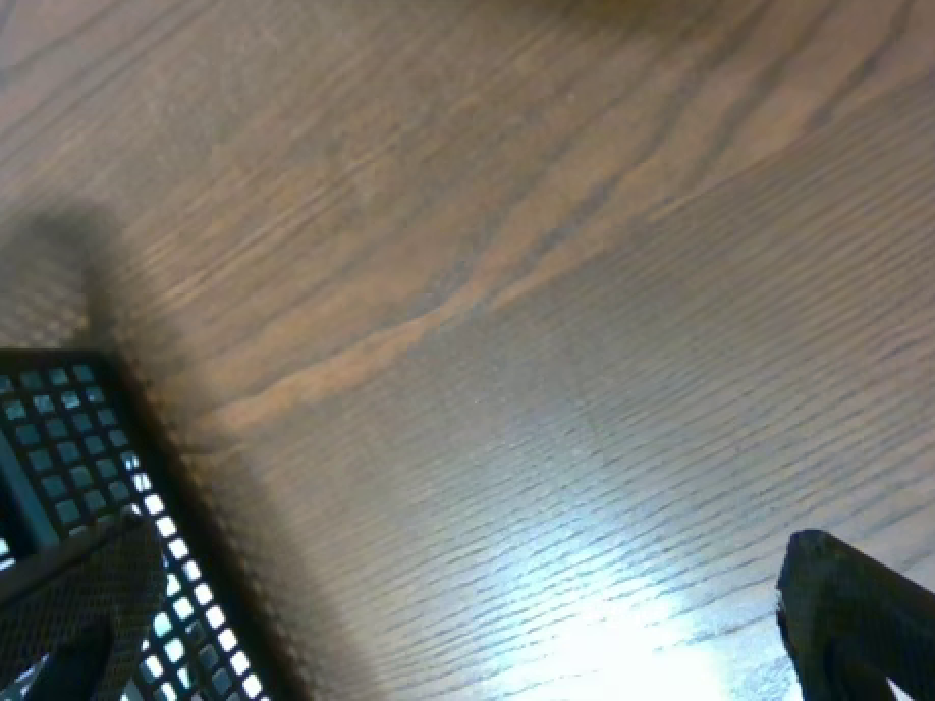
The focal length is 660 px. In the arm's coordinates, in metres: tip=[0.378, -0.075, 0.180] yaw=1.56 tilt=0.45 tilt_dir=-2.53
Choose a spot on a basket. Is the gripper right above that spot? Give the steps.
Basket: at (35, 453)
Going straight down, the gripper lands at: (591, 383)
Error right in the image ≈ -0.221 m
Error up in the image ≈ -0.029 m
Image right, in the arm's axes = (cos(yaw), sin(yaw)) = (cos(1.56), sin(1.56)) = (0.011, 1.000)
Image up, in the arm's axes = (-sin(yaw), cos(yaw)) = (-1.000, 0.011)
Move = error right × image right + error up × image up = -0.221 × (0.011, 1.000) + (-0.029) × (-1.000, 0.011) = (0.027, -0.221) m
Target = tip + move = (0.378, -0.075) + (0.027, -0.221) = (0.405, -0.296) m
Distance to move = √(0.027² + (-0.221)²) = 0.223 m
Lined up (within 0.02 m)? 0.223 ≥ 0.02, so no
